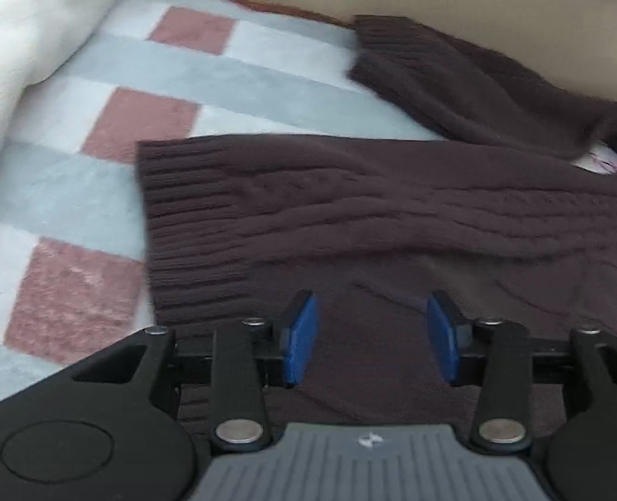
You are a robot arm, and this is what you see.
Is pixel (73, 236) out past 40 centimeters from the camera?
no
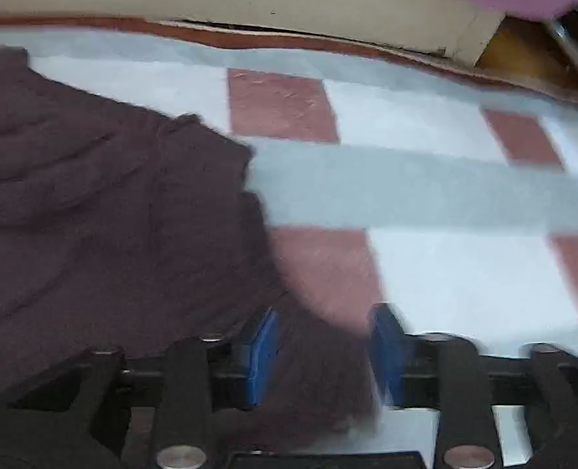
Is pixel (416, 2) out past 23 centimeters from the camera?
yes
